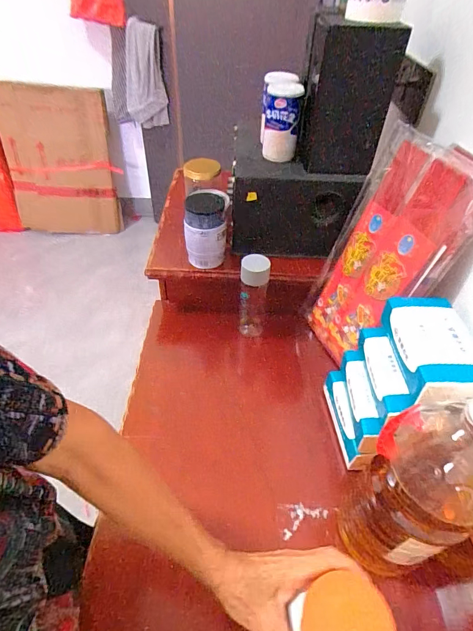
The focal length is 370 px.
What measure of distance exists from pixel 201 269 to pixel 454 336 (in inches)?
18.62

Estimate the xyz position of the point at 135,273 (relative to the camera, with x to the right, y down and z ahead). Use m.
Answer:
(-0.535, -0.226, 1.953)

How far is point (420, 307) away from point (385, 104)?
1.157ft

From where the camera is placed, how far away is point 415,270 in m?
0.567

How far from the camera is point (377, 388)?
0.525 metres

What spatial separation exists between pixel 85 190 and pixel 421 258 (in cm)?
197.0

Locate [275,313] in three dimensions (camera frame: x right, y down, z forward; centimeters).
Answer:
(8.8, -0.3, 81.9)

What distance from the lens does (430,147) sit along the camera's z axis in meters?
0.562

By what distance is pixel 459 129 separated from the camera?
0.727m

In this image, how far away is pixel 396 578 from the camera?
0.488 metres

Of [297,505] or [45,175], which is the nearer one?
[297,505]

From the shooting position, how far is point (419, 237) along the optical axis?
0.565m

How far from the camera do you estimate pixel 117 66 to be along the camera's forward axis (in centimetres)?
179.1

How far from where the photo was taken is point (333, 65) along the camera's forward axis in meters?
0.617

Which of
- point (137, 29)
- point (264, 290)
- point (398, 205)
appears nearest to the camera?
point (398, 205)

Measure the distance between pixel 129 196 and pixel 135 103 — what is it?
25.35 inches

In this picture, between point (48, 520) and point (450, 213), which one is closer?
point (48, 520)

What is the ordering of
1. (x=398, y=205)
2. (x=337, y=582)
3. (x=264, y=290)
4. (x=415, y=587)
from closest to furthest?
1. (x=337, y=582)
2. (x=415, y=587)
3. (x=398, y=205)
4. (x=264, y=290)

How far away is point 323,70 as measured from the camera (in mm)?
629

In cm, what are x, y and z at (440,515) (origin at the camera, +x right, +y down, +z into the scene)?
(19.0, 18.5, 34.0)

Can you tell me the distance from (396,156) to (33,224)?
2.180 m

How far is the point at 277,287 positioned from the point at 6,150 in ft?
6.353

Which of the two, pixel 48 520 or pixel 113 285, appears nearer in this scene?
pixel 48 520
